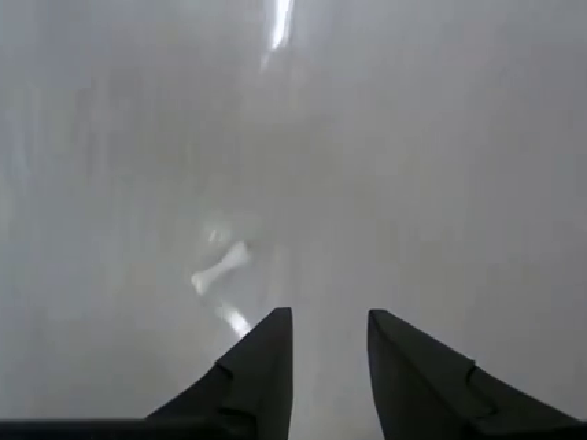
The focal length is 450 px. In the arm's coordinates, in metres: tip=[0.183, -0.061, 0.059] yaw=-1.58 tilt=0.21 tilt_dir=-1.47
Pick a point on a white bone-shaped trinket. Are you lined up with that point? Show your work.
White bone-shaped trinket: at (220, 269)
Going straight down, the gripper lands at: (284, 248)
Error right in the picture ≈ -0.024 m
Error up in the picture ≈ -0.007 m
Picture right, in the arm's axes = (cos(yaw), sin(yaw)) = (cos(-1.58), sin(-1.58)) = (-0.009, -1.000)
Picture up, in the arm's axes = (-sin(yaw), cos(yaw)) = (1.000, -0.009)
Move = error right × picture right + error up × picture up = -0.024 × (-0.009, -1.000) + (-0.007) × (1.000, -0.009) = (-0.007, 0.024) m
Target = tip + move = (0.183, -0.061) + (-0.007, 0.024) = (0.176, -0.037) m
Length of the move = √((-0.007)² + 0.024²) = 0.025 m
Lined up (within 0.02 m)? 0.025 ≥ 0.02, so no
